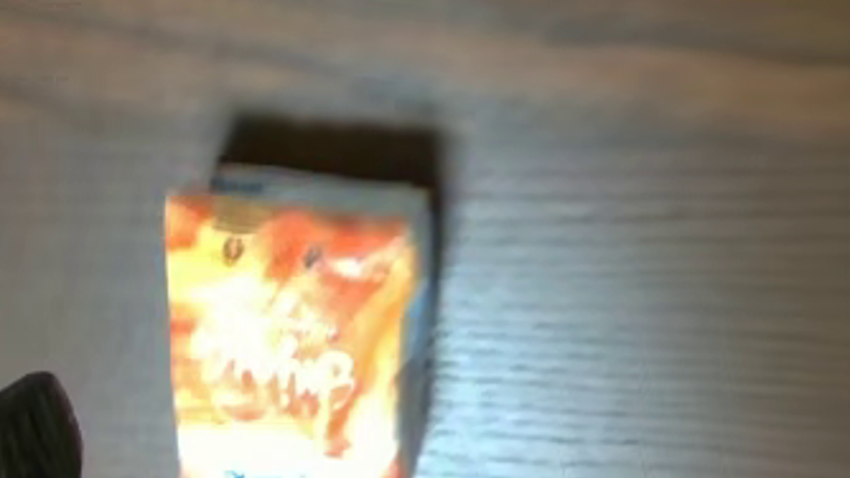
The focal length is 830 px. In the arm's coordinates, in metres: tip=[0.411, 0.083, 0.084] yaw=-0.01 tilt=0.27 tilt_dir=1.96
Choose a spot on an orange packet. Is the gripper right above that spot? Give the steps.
Orange packet: pixel (299, 250)
Spot straight below the gripper: (513, 201)
Gap right in the image: about -0.041 m
Gap up in the image: about -0.003 m
Image right, in the arm's axes = (cos(yaw), sin(yaw)) = (cos(-0.01), sin(-0.01)) = (1.000, -0.010)
Image up, in the arm's axes = (-sin(yaw), cos(yaw)) = (0.010, 1.000)
Move = gap right * image right + gap up * image up = -0.041 * (1.000, -0.010) + (-0.003) * (0.010, 1.000) = (-0.041, -0.003) m
Goal = tip + move = (0.411, 0.083) + (-0.041, -0.003) = (0.370, 0.080) m
Length of the move = sqrt((-0.041)^2 + (-0.003)^2) = 0.041 m
Lined up (within 0.02 m)? 0.041 >= 0.02, so no
